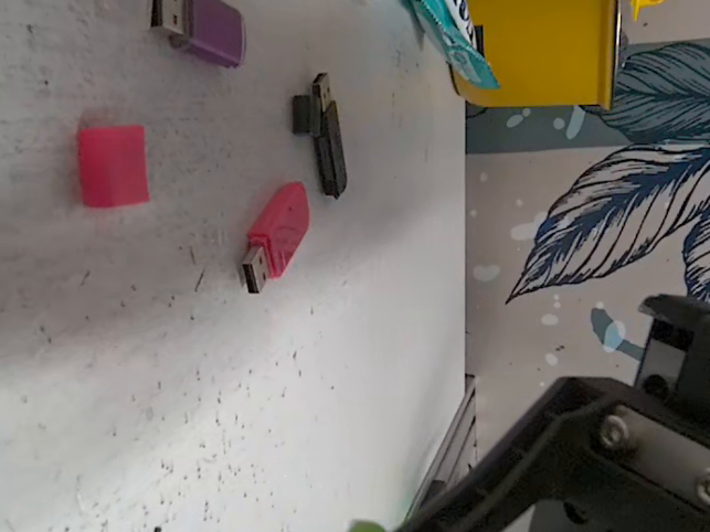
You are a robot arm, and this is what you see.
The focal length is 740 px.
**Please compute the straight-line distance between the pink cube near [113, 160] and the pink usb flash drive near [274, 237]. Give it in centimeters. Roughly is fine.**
9

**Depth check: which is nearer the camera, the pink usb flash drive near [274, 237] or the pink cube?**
pink cube

